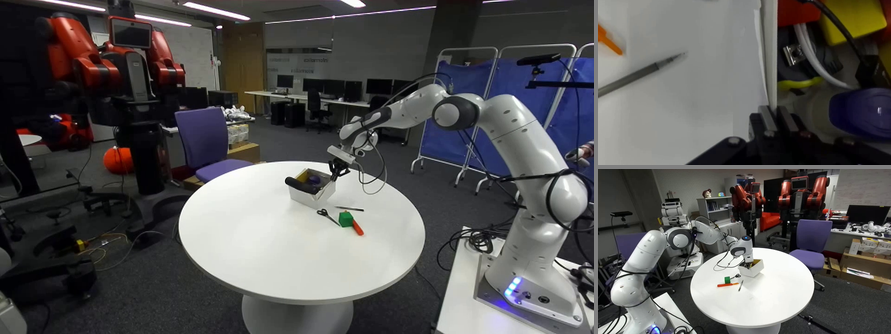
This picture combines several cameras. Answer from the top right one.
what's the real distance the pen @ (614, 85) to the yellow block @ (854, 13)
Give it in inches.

9.5 in

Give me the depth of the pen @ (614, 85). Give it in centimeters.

24.1 cm

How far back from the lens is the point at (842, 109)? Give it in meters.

0.231 m

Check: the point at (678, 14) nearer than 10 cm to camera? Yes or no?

no

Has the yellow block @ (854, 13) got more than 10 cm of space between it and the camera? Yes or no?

yes

